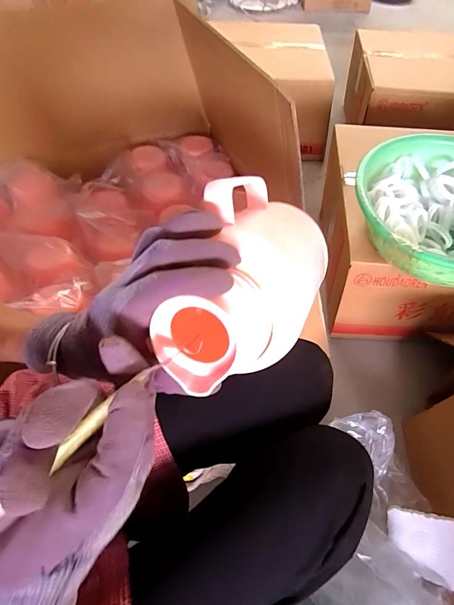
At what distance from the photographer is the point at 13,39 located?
0.754 meters

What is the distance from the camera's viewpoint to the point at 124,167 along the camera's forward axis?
0.903m

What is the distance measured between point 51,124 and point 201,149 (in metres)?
0.326

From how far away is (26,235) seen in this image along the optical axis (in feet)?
2.563

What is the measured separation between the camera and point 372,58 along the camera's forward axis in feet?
4.152

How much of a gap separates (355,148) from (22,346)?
0.941m

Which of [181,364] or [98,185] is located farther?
[98,185]

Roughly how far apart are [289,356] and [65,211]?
68.1cm

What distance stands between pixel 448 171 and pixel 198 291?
0.690 metres

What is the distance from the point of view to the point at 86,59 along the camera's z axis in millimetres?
778

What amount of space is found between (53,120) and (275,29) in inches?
39.44

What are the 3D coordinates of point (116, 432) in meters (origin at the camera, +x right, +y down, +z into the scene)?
(-0.057, 0.073, 0.193)

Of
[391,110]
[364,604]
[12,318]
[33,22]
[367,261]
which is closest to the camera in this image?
[12,318]

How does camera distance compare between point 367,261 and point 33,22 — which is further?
point 33,22

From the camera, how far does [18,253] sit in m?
0.759

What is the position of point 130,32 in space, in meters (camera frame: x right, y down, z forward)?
(-0.168, -0.506, 0.741)

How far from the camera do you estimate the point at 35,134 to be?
0.873 metres

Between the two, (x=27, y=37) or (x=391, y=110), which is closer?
(x=27, y=37)

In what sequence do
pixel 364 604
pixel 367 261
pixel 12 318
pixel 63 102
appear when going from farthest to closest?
pixel 63 102, pixel 367 261, pixel 364 604, pixel 12 318

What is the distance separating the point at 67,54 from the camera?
77.2 centimetres

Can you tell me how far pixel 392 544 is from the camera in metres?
0.520

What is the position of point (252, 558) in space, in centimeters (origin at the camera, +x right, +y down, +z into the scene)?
(2.6, 23.4, 29.2)

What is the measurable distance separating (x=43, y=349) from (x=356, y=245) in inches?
22.83
